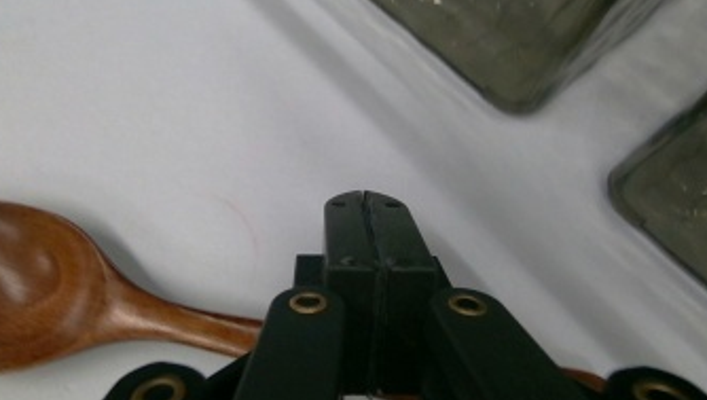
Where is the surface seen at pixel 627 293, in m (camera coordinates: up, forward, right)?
(-0.023, 0.118, 0.066)

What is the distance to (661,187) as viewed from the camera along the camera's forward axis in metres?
0.11

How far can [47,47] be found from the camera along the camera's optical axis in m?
0.15

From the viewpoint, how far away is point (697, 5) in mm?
155

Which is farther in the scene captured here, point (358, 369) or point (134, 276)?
point (134, 276)

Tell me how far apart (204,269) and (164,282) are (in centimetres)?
1.1

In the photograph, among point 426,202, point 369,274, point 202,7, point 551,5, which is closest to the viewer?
point 369,274

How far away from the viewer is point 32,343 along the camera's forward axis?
102mm

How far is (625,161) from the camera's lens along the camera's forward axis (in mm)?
131

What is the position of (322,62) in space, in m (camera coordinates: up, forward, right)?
(0.043, 0.144, -0.010)

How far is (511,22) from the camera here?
11.3 centimetres

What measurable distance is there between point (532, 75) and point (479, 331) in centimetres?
8.1

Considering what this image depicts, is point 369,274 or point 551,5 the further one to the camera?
point 551,5

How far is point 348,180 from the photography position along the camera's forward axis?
12.9 cm

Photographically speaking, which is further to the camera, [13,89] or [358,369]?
[13,89]

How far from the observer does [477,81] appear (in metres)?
0.14

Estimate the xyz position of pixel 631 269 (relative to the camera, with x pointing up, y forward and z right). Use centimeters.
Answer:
(-1.7, 12.0, 6.9)

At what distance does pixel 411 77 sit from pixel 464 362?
0.10 m

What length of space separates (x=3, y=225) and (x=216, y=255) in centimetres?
5.3

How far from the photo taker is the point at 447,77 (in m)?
0.14

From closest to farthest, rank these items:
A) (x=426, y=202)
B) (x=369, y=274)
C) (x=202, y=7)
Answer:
(x=369, y=274) < (x=426, y=202) < (x=202, y=7)

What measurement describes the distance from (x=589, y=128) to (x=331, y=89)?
7.5 centimetres
